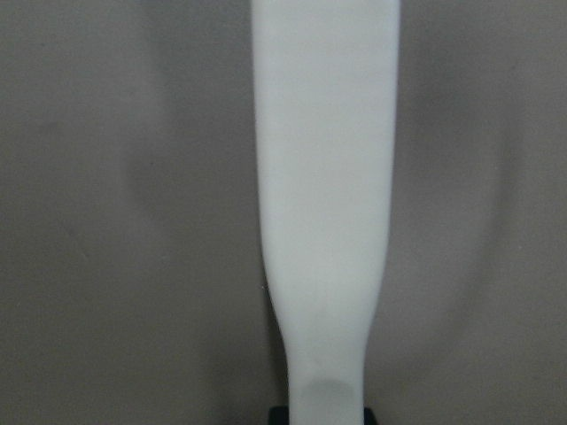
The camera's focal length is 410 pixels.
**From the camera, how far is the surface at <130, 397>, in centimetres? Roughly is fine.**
25 centimetres

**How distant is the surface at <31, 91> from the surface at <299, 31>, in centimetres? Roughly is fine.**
17 centimetres

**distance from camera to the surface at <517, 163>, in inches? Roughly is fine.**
9 inches

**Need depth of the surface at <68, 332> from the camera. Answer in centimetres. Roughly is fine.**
24 centimetres

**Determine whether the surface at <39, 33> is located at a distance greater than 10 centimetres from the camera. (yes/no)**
Yes

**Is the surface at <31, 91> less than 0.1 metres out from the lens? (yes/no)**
No

